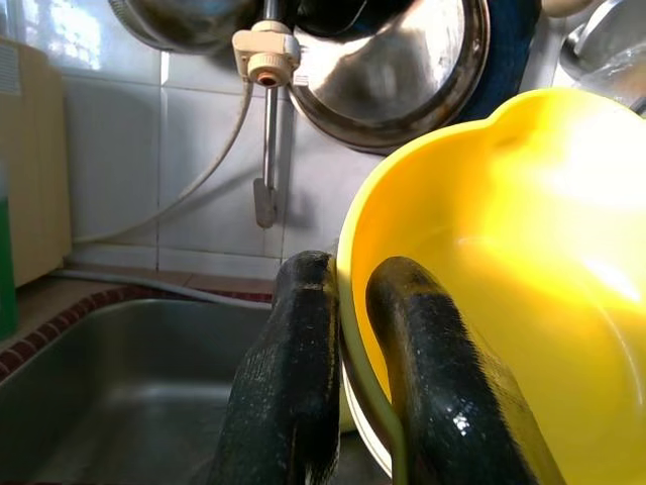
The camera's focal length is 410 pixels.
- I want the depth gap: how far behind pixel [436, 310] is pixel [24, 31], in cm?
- 46.6 cm
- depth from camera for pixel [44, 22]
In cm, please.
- 53.8 cm
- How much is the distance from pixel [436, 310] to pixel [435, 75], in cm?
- 49.1 cm
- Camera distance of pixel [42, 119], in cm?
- 48.3 cm
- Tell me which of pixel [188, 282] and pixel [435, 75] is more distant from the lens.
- pixel [188, 282]
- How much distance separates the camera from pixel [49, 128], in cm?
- 50.0 cm
